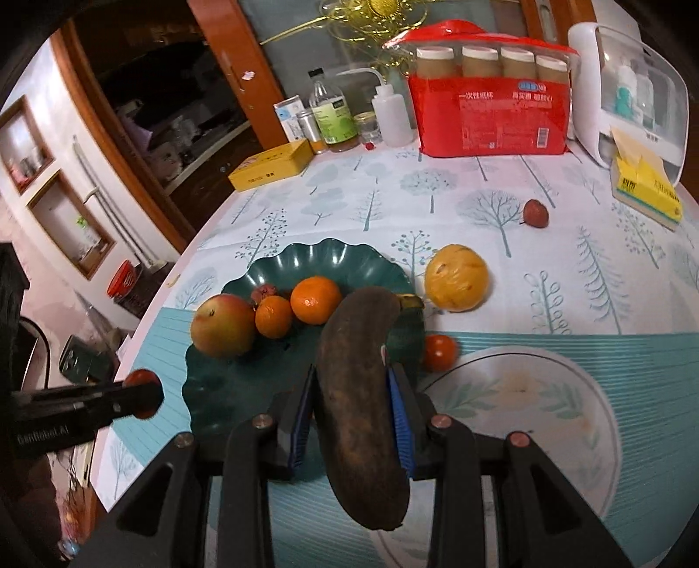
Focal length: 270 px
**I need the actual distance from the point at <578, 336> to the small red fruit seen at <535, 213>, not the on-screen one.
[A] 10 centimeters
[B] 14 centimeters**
B

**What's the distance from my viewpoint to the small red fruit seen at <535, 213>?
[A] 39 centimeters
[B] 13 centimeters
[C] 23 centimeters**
C

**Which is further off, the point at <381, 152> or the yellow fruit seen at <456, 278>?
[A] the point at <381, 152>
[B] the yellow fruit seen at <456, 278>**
A

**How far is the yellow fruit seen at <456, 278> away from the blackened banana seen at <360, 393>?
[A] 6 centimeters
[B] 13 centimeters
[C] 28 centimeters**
B

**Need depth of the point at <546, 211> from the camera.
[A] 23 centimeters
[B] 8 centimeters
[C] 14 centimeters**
A

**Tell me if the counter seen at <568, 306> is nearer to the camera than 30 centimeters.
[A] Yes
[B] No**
A

